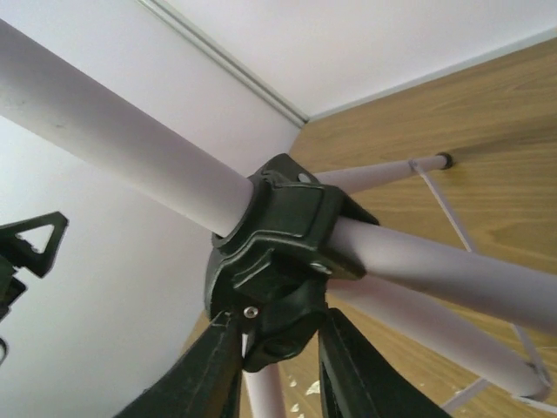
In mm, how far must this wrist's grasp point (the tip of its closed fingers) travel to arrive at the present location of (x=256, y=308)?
12

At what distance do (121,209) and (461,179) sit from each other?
0.62 metres

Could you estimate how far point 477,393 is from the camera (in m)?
0.23

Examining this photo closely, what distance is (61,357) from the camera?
2.205 ft

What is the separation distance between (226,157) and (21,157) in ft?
1.29

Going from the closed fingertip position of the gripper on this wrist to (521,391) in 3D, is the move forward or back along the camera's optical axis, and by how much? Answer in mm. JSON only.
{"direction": "forward", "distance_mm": 68}

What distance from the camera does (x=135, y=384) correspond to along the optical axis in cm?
73.5

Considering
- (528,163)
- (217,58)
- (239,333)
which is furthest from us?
(217,58)

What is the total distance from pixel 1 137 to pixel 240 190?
722 millimetres

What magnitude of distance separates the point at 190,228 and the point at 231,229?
695mm

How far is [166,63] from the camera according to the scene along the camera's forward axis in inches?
28.50

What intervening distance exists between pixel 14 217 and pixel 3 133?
0.15 m

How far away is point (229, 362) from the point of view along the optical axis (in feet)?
0.24

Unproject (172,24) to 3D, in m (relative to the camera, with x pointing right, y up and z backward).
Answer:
(-0.225, 0.390, -0.709)

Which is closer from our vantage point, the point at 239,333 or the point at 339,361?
the point at 339,361

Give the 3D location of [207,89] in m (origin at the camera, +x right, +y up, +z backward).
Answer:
(-0.163, 0.273, -0.765)

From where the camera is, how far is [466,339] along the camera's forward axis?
0.14 m

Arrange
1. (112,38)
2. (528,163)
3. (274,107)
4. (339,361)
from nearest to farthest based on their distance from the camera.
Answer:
(339,361), (528,163), (112,38), (274,107)

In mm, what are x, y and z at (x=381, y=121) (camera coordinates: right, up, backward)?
(160, 139, -534)

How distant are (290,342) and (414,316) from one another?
2.47 inches

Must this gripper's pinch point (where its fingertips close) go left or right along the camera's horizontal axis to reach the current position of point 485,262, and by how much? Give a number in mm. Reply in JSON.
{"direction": "right", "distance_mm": 48}

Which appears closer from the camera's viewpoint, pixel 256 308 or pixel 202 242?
pixel 256 308

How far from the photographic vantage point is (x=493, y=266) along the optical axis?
0.260ft

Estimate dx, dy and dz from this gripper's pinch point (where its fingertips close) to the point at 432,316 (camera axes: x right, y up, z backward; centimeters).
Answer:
(6.0, -0.9, -3.7)

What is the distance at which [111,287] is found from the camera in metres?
0.70

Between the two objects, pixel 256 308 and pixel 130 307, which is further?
pixel 130 307

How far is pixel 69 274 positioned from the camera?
66.8cm
